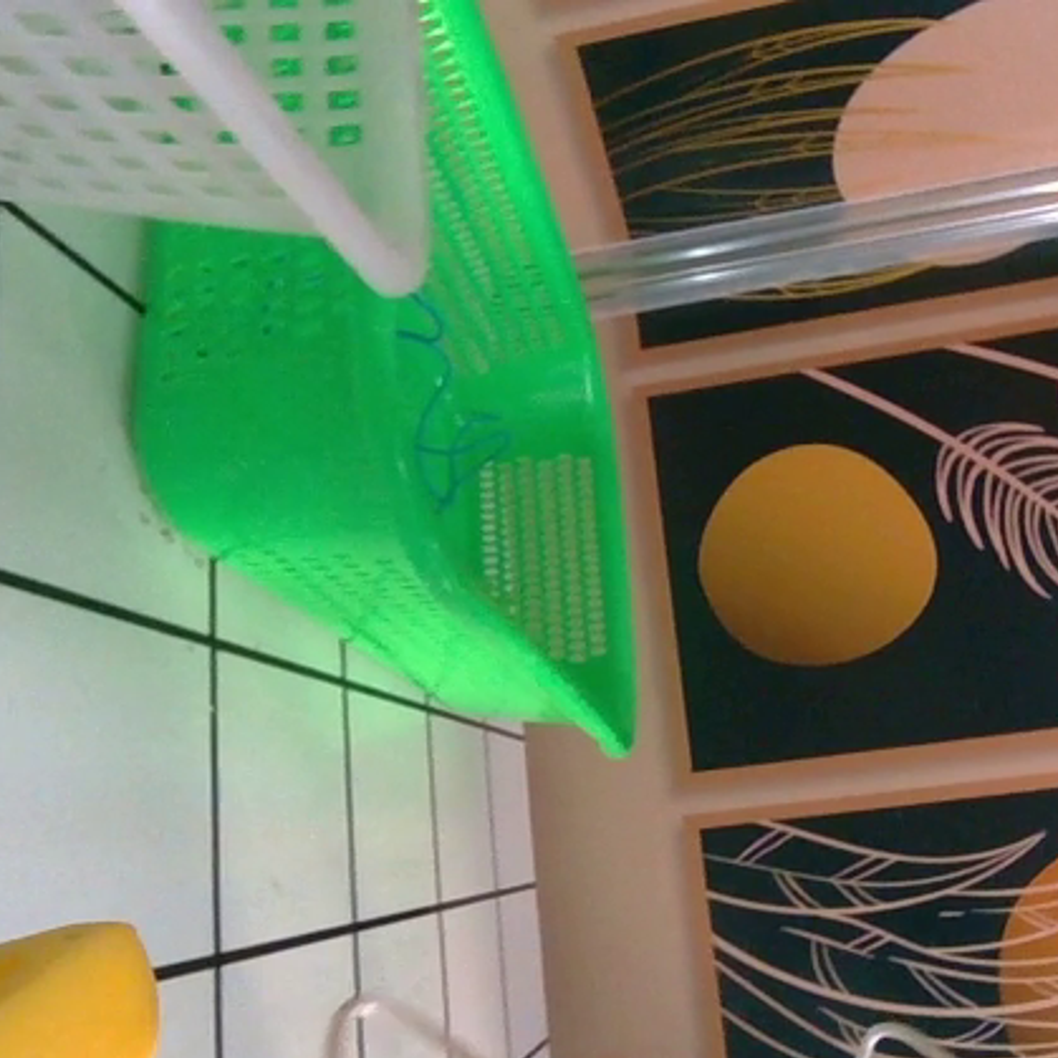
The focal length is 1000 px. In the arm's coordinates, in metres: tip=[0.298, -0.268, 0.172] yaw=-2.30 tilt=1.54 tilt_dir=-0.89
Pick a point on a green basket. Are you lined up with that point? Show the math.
Green basket: at (397, 460)
Where the gripper would land, going straight down: left of the picture
Offset right in the picture ~ 0.020 m
Offset up in the picture ~ 0.170 m
Picture right, in the arm's axes = (cos(yaw), sin(yaw)) = (cos(-2.30), sin(-2.30)) = (-0.666, -0.746)
Picture up, in the arm's axes = (-sin(yaw), cos(yaw)) = (0.746, -0.666)
Move = offset right * picture right + offset up * picture up = 0.020 * (-0.666, -0.746) + 0.170 * (0.746, -0.666) = (0.114, -0.128) m
Target = tip + move = (0.298, -0.268) + (0.114, -0.128) = (0.412, -0.396) m
Length of the move = sqrt(0.114**2 + (-0.128)**2) = 0.171 m
Lined up (within 0.02 m)? 0.171 >= 0.02, so no
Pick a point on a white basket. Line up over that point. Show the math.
White basket: at (268, 114)
Where the gripper would land, going straight down: left of the picture
Offset right in the picture ~ -0.063 m (as if seen from straight overhead; perspective puts the point's pixel right of the landing spot)
Offset up in the picture ~ 0.135 m
Picture right, in the arm's axes = (cos(yaw), sin(yaw)) = (cos(-2.30), sin(-2.30)) = (-0.666, -0.746)
Picture up, in the arm's axes = (-sin(yaw), cos(yaw)) = (0.746, -0.666)
Move = offset right * picture right + offset up * picture up = -0.063 * (-0.666, -0.746) + 0.135 * (0.746, -0.666) = (0.143, -0.043) m
Target = tip + move = (0.298, -0.268) + (0.143, -0.043) = (0.441, -0.311) m
Length of the move = sqrt(0.143**2 + (-0.043)**2) = 0.149 m
Lined up before moving (within 0.02 m)? 0.149 >= 0.02, so no
